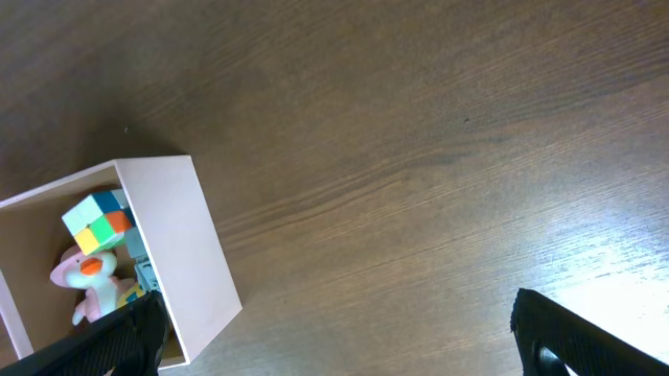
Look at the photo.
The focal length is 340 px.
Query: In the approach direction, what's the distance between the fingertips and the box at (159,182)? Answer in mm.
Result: around 233 mm
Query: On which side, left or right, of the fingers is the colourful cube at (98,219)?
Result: left
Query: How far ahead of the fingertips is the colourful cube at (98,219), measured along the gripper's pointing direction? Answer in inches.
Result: around 9.1 in
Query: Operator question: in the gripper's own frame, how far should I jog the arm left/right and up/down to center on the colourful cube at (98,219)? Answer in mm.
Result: left: 245 mm, down: 106 mm
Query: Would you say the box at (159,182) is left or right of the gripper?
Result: left
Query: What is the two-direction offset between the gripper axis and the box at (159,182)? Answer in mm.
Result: left: 172 mm, down: 63 mm
